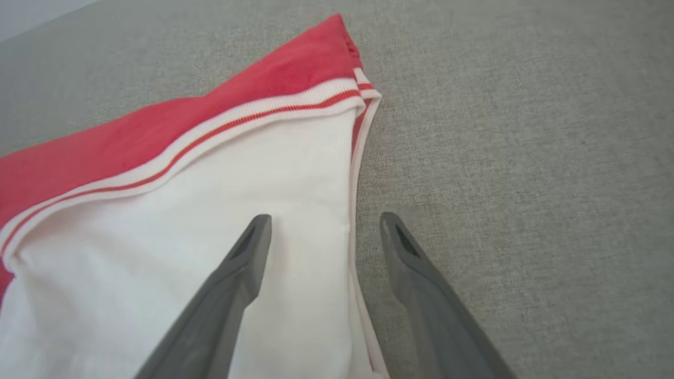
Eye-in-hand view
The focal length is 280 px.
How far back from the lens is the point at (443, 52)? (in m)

about 0.150 metres

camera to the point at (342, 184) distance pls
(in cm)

about 12.0 centimetres

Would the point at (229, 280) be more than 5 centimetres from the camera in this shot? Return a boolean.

true

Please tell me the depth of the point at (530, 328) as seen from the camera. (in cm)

about 9.1 centimetres

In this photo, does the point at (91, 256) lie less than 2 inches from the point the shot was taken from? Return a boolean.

false

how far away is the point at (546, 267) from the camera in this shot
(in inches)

about 3.9 inches

